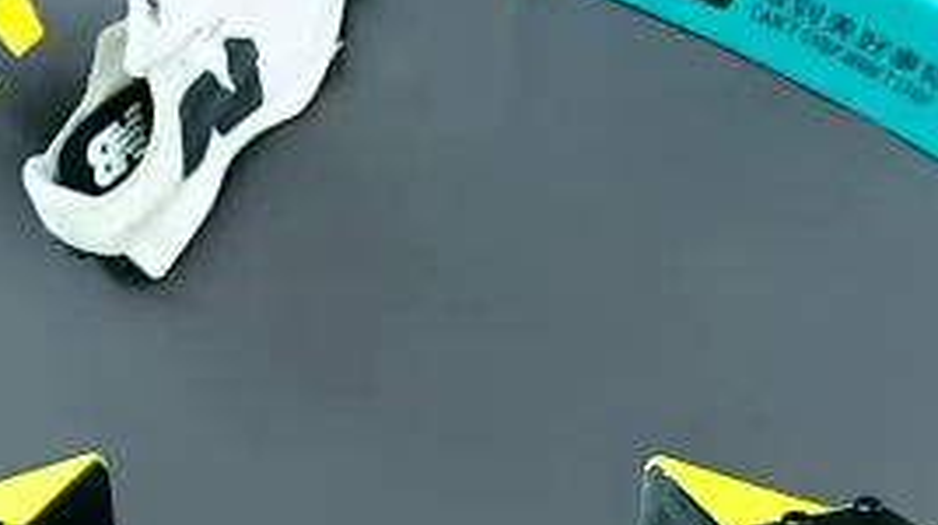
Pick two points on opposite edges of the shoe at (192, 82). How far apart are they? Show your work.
True size ≈ 13.5 cm
Endpoints: (98, 41), (281, 121)
Apparent size = √((281 − 98)² + (121 − 41)²) = 200 px
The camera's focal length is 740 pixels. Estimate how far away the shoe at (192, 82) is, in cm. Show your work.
Depth = focal length × true size / apparent size = 740 × 13.5 / 200 = 50.0 cm
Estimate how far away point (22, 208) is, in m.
0.545
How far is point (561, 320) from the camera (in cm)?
43.8
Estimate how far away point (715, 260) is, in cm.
42.8
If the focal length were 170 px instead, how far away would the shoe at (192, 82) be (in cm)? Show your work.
Depth = focal length × true size / apparent size = 170 × 13.5 / 200 = 11.5 cm
